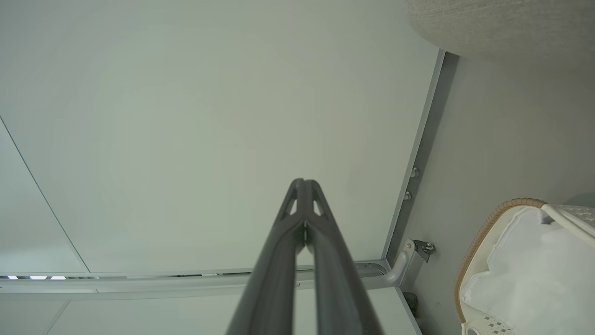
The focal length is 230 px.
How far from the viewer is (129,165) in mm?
656

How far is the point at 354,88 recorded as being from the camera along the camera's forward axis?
1.997 feet

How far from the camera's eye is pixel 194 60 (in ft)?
1.821

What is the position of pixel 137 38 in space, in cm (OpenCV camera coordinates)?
(-37.8, -30.5, 52.4)

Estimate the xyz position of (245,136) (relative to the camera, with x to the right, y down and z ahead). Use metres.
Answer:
(-0.146, -0.087, 0.652)

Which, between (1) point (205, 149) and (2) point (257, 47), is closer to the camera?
(2) point (257, 47)

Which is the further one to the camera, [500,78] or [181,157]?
[181,157]

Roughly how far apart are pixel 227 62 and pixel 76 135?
18.39 inches

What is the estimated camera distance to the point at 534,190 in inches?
16.56

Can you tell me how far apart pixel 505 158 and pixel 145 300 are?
1133 millimetres

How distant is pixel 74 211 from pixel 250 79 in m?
0.720

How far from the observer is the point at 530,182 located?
1.406 feet

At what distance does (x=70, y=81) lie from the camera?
543 mm

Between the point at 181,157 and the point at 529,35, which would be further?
the point at 181,157

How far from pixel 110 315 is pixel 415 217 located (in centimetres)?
109.7

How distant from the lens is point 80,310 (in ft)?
2.386

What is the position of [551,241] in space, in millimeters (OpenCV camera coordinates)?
(400, 117, 337)

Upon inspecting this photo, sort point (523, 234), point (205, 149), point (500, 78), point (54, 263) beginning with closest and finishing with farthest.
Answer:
point (523, 234), point (500, 78), point (205, 149), point (54, 263)

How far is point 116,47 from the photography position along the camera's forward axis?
1.728ft

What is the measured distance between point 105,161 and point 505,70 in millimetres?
1040

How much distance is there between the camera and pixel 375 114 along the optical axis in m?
0.646

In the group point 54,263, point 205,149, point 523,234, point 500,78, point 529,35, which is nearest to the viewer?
point 529,35

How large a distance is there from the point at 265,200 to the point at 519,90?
694 mm
